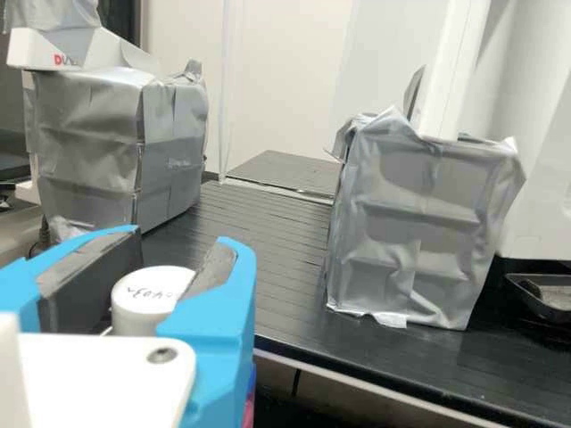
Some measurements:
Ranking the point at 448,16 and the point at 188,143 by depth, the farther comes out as the point at 188,143.
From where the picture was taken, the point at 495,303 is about 27.1 centimeters away.
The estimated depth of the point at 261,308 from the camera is 22.9 centimeters.
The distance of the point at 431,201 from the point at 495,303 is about 10.9 centimeters.
